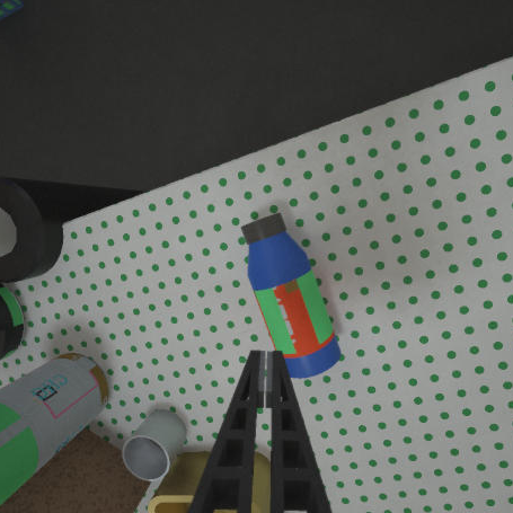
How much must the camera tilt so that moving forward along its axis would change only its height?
Around 16 deg
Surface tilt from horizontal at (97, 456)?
Around 90 deg
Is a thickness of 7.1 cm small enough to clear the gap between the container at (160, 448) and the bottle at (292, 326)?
Yes
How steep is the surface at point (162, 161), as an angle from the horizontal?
Around 0 deg
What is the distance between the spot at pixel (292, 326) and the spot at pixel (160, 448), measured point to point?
Around 19.6 cm
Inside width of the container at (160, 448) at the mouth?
Around 3.8 cm
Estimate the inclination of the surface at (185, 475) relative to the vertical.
Around 0 deg
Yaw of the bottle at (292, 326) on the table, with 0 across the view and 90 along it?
Around 69 deg
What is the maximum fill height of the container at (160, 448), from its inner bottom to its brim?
Around 2.9 cm
